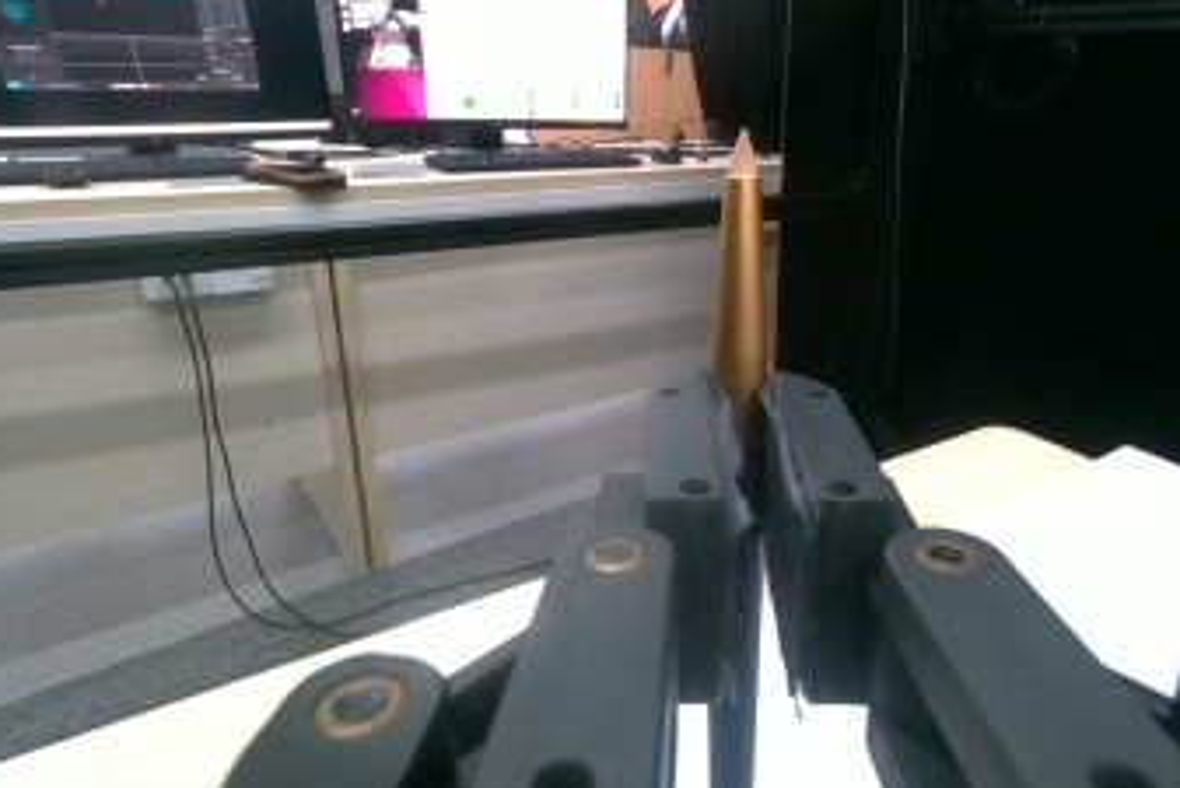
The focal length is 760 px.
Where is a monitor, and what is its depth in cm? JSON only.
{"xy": [481, 47], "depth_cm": 158.0}
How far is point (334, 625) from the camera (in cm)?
140.7
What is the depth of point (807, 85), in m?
1.260
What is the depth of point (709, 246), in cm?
178.6
